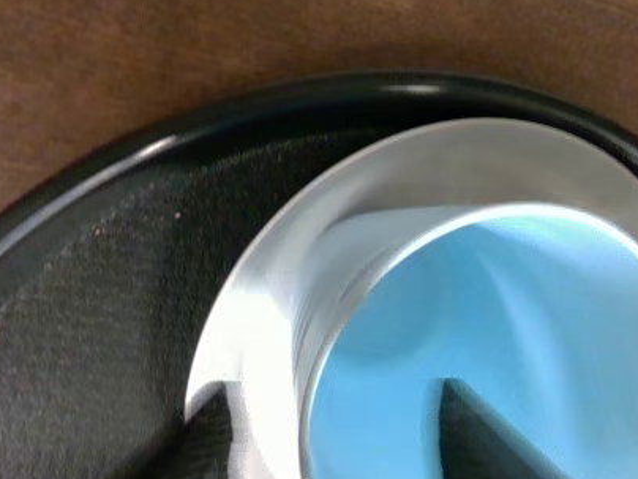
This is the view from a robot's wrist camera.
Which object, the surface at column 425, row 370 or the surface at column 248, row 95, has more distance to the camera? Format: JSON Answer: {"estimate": "surface at column 425, row 370"}
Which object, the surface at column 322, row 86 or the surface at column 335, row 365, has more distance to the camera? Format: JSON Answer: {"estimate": "surface at column 335, row 365"}
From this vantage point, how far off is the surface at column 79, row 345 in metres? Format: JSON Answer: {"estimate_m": 0.160}
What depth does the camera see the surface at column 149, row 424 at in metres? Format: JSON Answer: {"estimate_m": 0.169}
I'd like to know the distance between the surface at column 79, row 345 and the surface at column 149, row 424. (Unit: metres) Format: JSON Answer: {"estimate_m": 0.034}
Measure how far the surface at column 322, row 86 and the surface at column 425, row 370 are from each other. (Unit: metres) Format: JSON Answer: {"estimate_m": 0.097}
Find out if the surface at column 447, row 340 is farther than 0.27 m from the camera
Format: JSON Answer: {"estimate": false}
